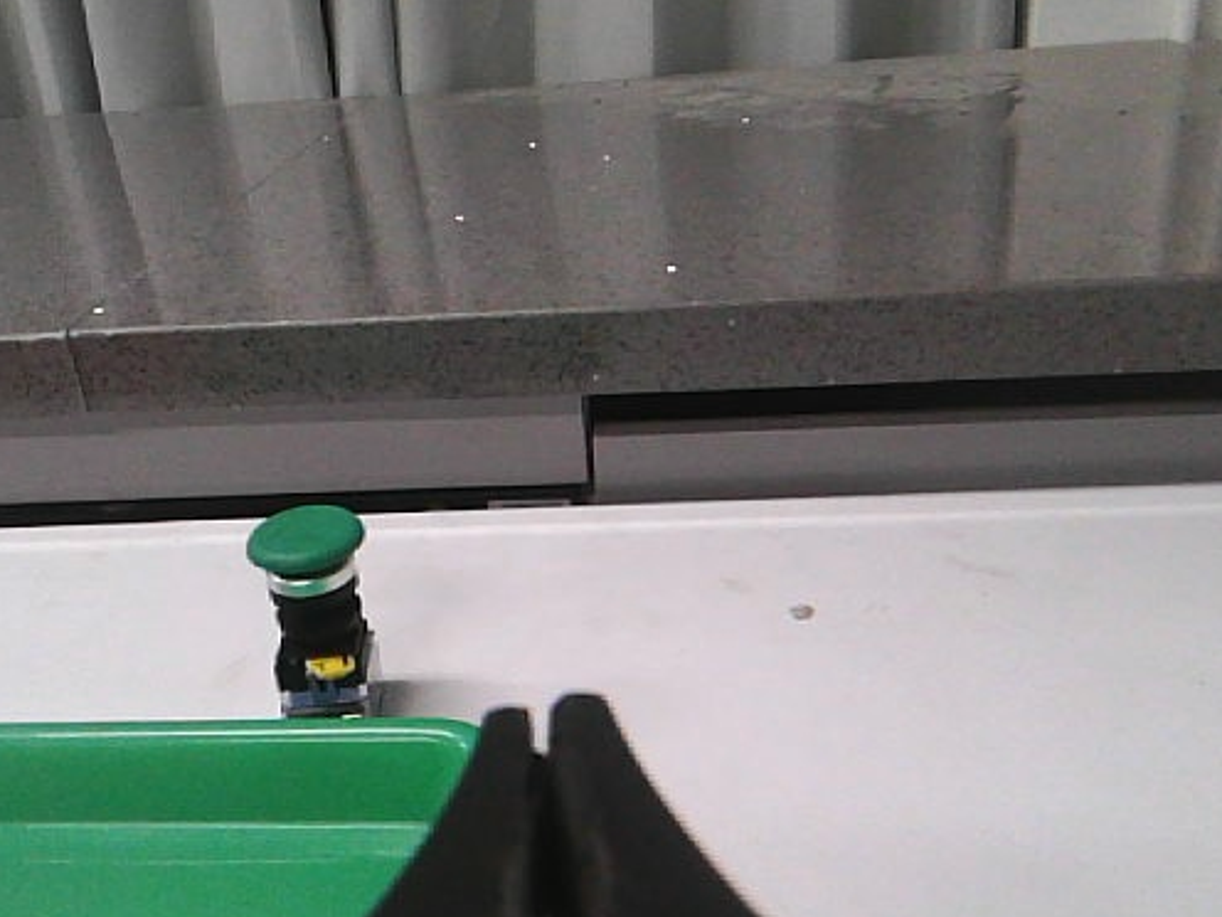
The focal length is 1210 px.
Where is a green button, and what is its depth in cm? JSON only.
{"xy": [304, 541], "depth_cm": 39.1}
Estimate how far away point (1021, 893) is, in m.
0.337
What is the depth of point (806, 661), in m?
0.440
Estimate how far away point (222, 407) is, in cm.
54.3
